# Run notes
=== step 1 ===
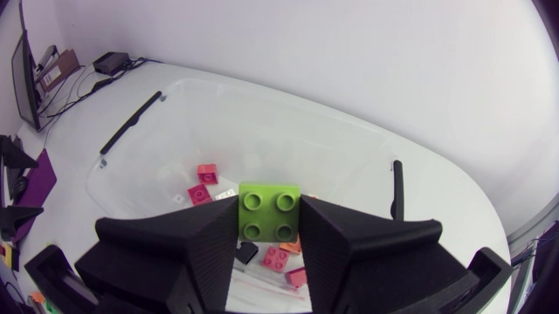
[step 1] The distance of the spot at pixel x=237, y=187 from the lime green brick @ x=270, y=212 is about 25 centimetres.
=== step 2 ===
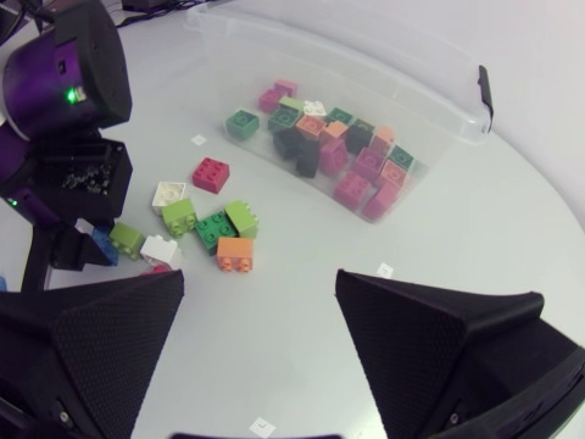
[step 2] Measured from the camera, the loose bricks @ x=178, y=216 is 25 centimetres away.
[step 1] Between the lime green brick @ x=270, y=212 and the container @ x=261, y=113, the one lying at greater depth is the container.
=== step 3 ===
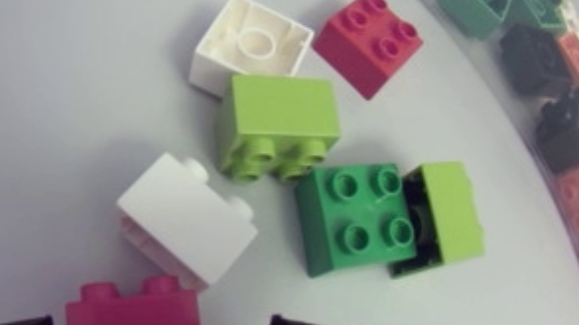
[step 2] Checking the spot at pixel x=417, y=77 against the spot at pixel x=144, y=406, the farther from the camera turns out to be the spot at pixel x=417, y=77.
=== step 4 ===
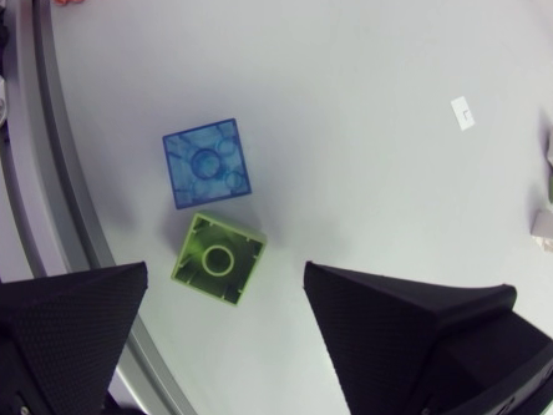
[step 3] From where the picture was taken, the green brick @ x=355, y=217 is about 14 centimetres away.
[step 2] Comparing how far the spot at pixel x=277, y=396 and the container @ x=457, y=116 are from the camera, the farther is the spot at pixel x=277, y=396.
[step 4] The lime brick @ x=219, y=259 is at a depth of 12 centimetres.
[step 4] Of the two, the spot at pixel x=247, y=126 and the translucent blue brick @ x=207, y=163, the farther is the spot at pixel x=247, y=126.
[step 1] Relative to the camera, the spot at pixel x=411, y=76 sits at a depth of 35 centimetres.
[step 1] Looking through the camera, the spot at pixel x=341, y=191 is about 26 centimetres away.
